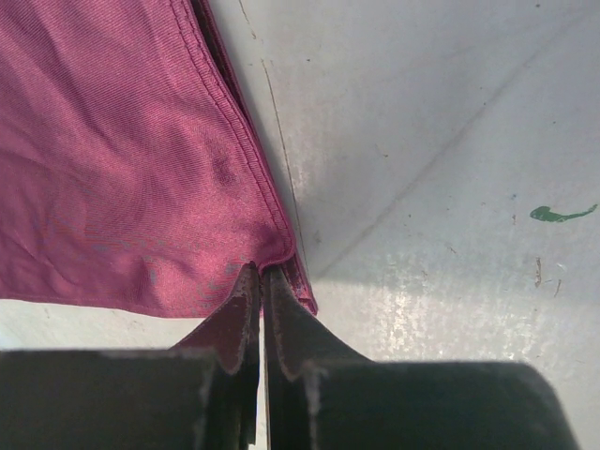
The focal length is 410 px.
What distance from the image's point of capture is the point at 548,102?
8.7 cm

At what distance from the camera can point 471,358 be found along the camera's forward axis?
0.451 feet

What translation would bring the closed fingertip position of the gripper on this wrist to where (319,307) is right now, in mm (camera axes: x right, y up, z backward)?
(21, -14, -5)

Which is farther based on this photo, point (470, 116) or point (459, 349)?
point (459, 349)

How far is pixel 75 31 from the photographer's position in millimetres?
121

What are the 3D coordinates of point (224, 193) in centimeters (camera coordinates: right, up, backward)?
(-2.6, 1.1, -13.5)

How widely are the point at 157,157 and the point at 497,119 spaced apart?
0.10 metres

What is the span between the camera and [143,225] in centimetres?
16.3

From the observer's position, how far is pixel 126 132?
0.14m

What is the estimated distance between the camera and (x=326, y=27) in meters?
0.09

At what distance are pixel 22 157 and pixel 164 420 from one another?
0.634ft

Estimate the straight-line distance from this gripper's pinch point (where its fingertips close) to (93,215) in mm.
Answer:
87

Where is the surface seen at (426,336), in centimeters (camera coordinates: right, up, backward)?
(4.2, -3.8, -14.0)

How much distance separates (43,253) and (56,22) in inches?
5.64

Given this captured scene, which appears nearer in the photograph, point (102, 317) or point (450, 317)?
point (450, 317)

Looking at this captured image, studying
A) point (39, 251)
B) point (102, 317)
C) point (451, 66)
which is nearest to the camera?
point (451, 66)

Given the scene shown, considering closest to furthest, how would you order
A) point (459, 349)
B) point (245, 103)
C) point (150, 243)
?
1. point (245, 103)
2. point (459, 349)
3. point (150, 243)

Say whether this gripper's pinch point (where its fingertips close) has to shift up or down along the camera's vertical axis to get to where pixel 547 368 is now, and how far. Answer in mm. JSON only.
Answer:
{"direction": "down", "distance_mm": 27}

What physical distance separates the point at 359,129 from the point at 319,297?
6.8 cm

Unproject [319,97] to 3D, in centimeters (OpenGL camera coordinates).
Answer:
(0.5, 3.3, -10.5)

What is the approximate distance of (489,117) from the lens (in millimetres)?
93

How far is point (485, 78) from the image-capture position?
8.9 centimetres

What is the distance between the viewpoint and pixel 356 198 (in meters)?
0.12

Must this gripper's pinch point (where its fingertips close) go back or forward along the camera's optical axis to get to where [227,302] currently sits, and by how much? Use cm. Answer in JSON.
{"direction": "back", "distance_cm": 4.4}

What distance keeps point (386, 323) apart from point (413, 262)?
31 millimetres

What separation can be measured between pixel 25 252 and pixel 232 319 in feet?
0.67

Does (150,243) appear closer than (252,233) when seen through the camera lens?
No
